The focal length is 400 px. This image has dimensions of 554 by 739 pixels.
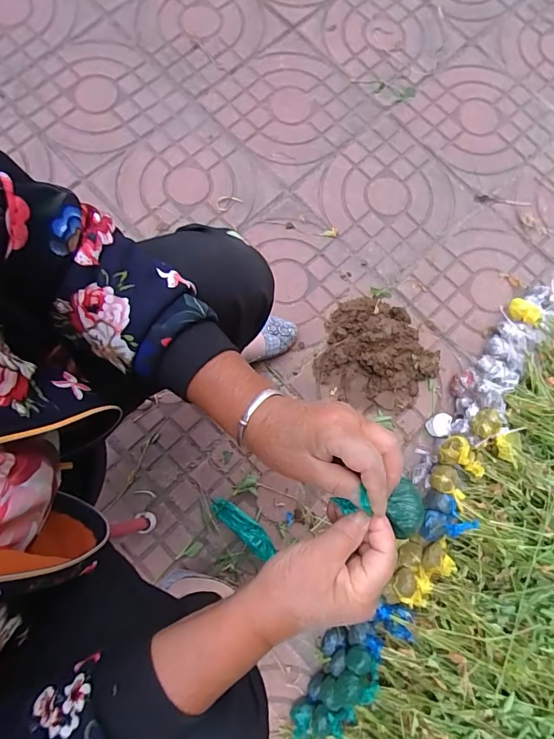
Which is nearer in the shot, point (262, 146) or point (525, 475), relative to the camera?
point (525, 475)

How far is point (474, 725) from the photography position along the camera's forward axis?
0.58 metres

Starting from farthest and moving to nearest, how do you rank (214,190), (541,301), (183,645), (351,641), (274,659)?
(214,190)
(541,301)
(274,659)
(351,641)
(183,645)

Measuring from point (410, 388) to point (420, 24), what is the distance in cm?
87.1

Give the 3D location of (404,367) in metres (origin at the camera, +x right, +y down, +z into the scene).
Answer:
(0.258, 0.000, 0.790)

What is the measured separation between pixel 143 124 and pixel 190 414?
0.64 metres

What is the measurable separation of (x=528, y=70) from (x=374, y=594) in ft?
4.05

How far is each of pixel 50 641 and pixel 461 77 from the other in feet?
4.20

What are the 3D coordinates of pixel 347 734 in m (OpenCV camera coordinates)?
(0.114, 0.583, 0.594)

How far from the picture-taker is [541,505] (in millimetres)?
662

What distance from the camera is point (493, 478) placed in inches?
26.68

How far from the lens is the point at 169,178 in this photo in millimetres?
903

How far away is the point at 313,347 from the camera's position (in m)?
0.82

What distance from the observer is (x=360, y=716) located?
1.996ft

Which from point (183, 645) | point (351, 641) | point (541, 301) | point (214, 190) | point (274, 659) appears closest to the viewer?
point (183, 645)

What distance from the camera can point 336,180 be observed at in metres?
0.91

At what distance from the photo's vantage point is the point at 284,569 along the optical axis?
0.26 m

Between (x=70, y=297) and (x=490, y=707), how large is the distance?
822mm

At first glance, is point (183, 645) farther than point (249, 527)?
No

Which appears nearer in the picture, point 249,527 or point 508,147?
point 249,527

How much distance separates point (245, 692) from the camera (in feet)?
1.10

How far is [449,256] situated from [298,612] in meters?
0.82

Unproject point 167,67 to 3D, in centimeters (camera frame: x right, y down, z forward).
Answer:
(-23.1, -65.1, 95.2)
